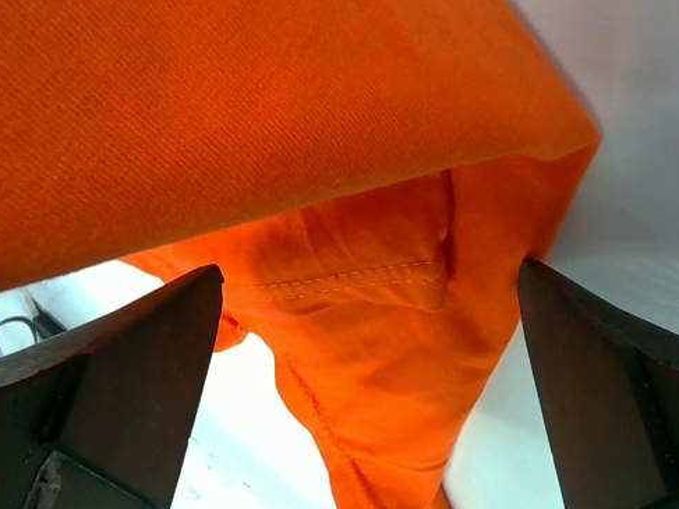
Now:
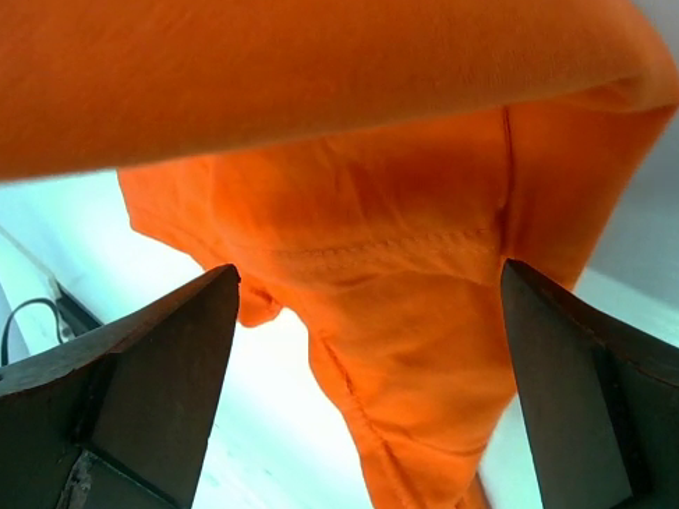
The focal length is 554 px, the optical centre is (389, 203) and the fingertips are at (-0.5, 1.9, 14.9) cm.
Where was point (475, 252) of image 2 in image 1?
[421, 282]
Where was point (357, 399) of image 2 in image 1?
[324, 418]
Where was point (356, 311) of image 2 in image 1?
[317, 335]
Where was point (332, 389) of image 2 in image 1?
[299, 409]
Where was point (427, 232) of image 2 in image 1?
[374, 264]
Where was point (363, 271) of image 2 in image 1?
[318, 300]
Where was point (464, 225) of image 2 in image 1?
[409, 257]
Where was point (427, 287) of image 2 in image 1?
[379, 315]
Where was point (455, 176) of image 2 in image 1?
[396, 212]
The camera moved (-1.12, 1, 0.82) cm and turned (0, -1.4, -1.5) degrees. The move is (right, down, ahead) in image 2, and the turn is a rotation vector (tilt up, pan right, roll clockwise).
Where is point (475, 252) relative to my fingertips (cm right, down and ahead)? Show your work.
In image 1: (421, 282)
Lens distortion: small
With the camera's turn undone = (421, 282) rotated by (0, 1.4, 1.5) degrees = (433, 283)
Shift in x = 433 - 475 = -42 px
Pixels from centre = 433 - 389 = 44 px
Depth = (focal length * move right - pixels from centre * move ahead) / shift = (554 * (-1.12) - 44 * 0.82) / (-42) = (-620.48 - 36.08) / (-42) = -656.56 / (-42) = 15.6 cm
Right of the camera = (x - centre x) * depth / focal length = (475 - 389) * 15.6 / 554 = 2.4 cm
Down from the camera = (y - centre y) * depth / focal length = (252 - 203) * 15.6 / 554 = 1.4 cm
From the fingertips = (right, down, depth) - fingertips = (2.4, 1.4, 15.6) - (-0.5, 1.9, 14.9) = (2.9, -0.5, 0.7) cm
Between the fingers? maybe
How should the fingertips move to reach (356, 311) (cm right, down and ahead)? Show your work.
In image 1: (317, 335)
Lens distortion: small
With the camera's turn undone = (317, 335) rotated by (0, 1.4, 1.5) degrees = (327, 333)
Shift in x = 327 - 356 = -29 px
Pixels from centre = 327 - 389 = -62 px
Depth = (focal length * move right - pixels from centre * move ahead) / shift = (554 * (-1.12) - (-62) * 0.82) / (-29) = (-620.48 - (-50.84)) / (-29) = -569.64 / (-29) = 19.6 cm
Right of the camera = (x - centre x) * depth / focal length = (356 - 389) * 19.6 / 554 = -1.2 cm
Down from the camera = (y - centre y) * depth / focal length = (311 - 203) * 19.6 / 554 = 3.8 cm
From the fingertips = (right, down, depth) - fingertips = (-1.2, 3.8, 19.6) - (-0.5, 1.9, 14.9) = (-0.7, 1.9, 4.7) cm
Between the fingers? no
